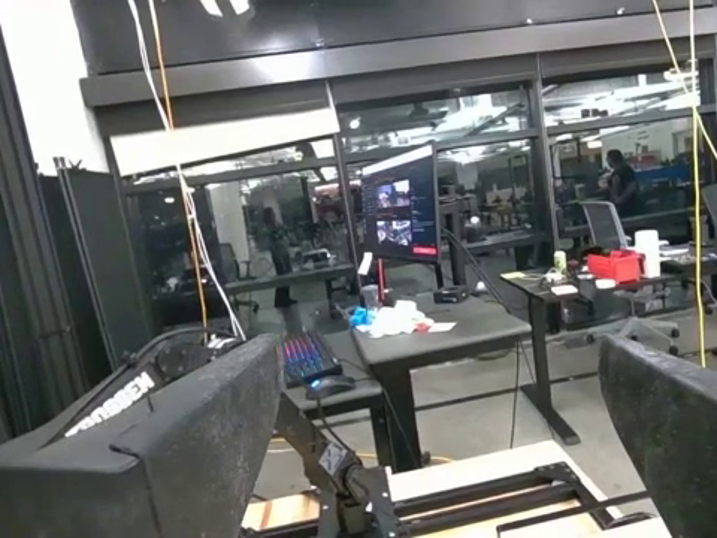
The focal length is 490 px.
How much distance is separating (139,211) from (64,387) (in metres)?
3.084

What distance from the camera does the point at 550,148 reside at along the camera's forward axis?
360.8 centimetres

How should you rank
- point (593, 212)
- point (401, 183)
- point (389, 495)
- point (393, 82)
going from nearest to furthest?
point (389, 495) < point (401, 183) < point (593, 212) < point (393, 82)

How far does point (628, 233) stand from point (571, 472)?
11.078 feet

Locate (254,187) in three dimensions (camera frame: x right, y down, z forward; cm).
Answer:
(-73.6, -58.8, 356.8)

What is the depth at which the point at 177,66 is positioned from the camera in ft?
11.208

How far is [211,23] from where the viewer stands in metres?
3.382

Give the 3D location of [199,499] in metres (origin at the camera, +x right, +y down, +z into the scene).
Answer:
(-0.023, 0.034, 0.073)

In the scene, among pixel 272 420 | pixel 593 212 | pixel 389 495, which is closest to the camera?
pixel 272 420

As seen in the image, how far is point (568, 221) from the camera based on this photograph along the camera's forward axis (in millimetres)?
3645

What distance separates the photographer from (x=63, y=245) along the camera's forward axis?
103.06 inches

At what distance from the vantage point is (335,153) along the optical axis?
353.6 cm

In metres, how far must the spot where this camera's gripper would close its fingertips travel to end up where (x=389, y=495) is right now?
0.820

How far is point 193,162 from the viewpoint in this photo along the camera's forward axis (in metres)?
3.529

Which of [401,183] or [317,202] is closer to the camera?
[401,183]

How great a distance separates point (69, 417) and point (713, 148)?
442.0cm

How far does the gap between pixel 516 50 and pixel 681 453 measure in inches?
153.02

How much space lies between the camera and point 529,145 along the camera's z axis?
11.753 feet

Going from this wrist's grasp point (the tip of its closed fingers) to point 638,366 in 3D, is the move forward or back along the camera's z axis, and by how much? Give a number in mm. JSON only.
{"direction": "back", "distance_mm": 22}

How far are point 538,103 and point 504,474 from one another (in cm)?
328.3

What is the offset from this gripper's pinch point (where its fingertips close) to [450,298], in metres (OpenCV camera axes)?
(0.308, 0.084, 1.585)

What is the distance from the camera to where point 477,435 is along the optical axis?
2655 mm

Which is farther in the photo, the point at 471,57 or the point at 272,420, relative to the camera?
the point at 471,57

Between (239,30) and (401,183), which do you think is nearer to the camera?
(401,183)

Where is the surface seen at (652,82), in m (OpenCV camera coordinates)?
(2.299, -1.461, 3.565)

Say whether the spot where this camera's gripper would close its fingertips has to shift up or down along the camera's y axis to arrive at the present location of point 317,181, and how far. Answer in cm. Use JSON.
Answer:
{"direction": "up", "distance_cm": 65.6}

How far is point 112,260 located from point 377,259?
1947 millimetres
